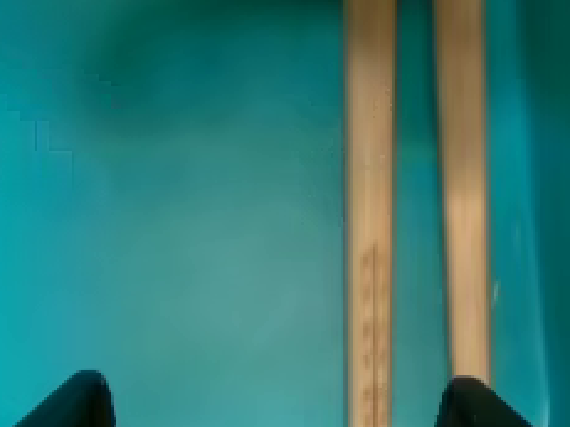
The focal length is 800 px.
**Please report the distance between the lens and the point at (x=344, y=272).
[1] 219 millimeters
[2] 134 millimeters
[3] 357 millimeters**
2

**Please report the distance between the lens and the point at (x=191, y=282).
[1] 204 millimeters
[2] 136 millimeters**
2

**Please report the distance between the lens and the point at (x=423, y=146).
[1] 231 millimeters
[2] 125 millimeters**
2

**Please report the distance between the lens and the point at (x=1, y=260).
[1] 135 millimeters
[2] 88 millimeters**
1

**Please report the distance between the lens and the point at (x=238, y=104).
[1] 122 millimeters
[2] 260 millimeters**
1

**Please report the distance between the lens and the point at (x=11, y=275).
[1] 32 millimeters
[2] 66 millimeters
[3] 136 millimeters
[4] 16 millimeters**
3

